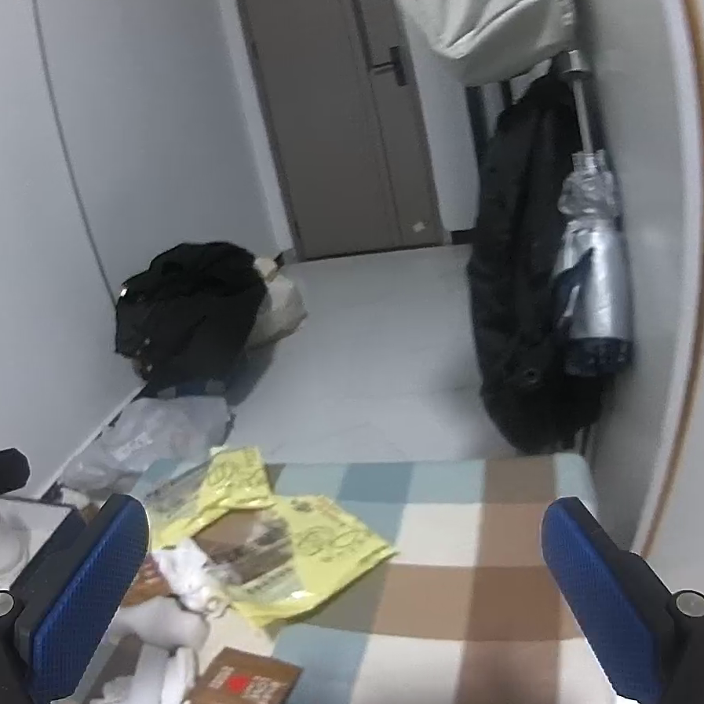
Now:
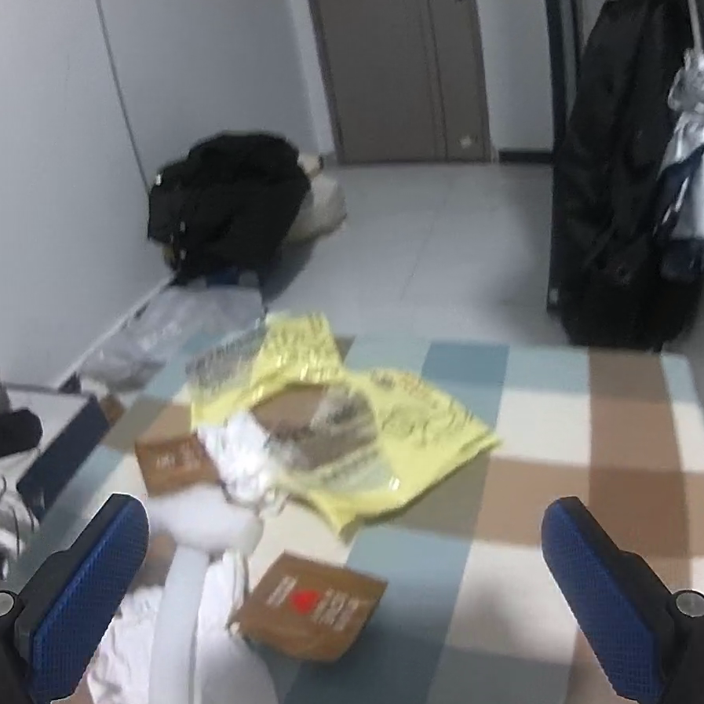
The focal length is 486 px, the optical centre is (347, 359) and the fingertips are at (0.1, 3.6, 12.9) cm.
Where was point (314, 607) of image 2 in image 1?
[244, 688]
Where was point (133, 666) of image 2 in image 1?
out of view
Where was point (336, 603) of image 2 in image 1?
[261, 685]
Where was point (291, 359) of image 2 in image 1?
[229, 489]
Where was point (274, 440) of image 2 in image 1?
[211, 562]
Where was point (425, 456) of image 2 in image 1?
[330, 569]
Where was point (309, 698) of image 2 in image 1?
out of view
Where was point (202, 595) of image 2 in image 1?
[164, 679]
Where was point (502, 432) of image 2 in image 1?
[401, 542]
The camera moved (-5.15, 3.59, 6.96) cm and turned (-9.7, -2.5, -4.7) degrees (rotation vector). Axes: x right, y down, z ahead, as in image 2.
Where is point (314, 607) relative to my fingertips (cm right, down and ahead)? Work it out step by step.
Same point in image 1: (244, 688)
Lens distortion: too large to triangulate
Estimated depth ~ 21.3 cm
Right of the camera ~ -1.6 cm
Down from the camera ~ 12.0 cm
From the fingertips = (right, down, depth) - fingertips = (-1.6, 12.0, 21.3) - (0.1, 3.6, 12.9) = (-1.7, 8.4, 8.4) cm
Between the fingers? no
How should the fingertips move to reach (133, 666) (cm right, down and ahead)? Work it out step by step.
Same point in image 1: out of view, so can't triangulate
Estimated depth ~ 19.8 cm
Right of the camera ~ -11.2 cm
Down from the camera ~ 16.1 cm
From the fingertips = (right, down, depth) - fingertips = (-11.2, 16.1, 19.8) - (0.1, 3.6, 12.9) = (-11.3, 12.5, 6.9) cm
Between the fingers? no
